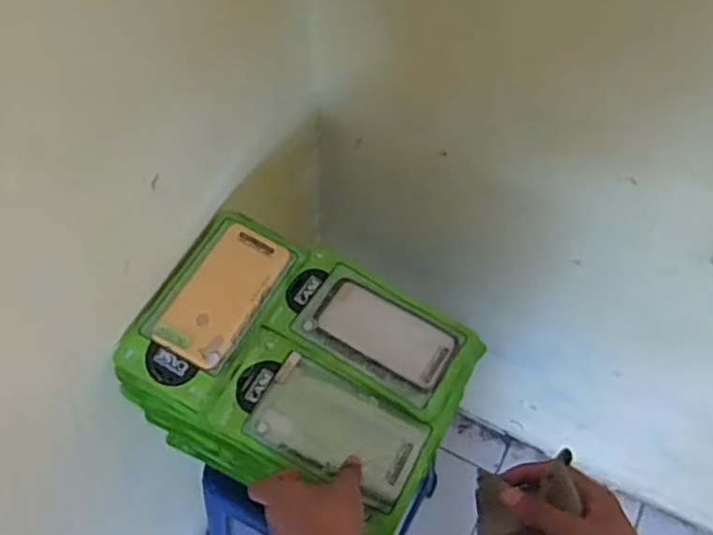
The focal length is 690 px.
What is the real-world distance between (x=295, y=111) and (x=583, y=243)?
0.421 m

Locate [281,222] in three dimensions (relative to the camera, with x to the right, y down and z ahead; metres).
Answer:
(-0.105, -0.063, 0.969)

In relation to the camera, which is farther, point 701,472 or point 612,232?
point 701,472

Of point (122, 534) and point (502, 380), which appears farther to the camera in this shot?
point (502, 380)

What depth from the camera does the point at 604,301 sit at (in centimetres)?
103.1

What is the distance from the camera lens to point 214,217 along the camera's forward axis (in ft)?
2.588

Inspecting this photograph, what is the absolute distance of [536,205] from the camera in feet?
2.978

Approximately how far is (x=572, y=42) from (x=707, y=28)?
117mm

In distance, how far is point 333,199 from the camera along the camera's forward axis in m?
1.095

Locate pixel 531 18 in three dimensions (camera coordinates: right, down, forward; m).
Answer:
(0.170, -0.242, 0.671)

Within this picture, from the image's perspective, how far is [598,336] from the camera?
1.110m

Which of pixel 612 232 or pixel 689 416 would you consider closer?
pixel 612 232

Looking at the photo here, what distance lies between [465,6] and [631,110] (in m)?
0.197

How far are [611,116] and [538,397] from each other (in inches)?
30.20

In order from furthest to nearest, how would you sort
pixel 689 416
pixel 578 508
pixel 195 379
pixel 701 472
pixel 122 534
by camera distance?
1. pixel 701 472
2. pixel 689 416
3. pixel 122 534
4. pixel 195 379
5. pixel 578 508

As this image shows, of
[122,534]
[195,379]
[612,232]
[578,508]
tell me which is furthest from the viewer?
[122,534]

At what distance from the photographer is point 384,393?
70.3 centimetres

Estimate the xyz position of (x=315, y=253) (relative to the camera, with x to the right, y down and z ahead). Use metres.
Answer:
(-0.046, -0.015, 0.777)

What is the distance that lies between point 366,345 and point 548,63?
0.341 metres

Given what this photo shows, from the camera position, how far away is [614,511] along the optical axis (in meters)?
0.503

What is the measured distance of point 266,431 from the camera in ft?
2.223

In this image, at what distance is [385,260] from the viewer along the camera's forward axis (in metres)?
1.139

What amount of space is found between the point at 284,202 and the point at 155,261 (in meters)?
0.278
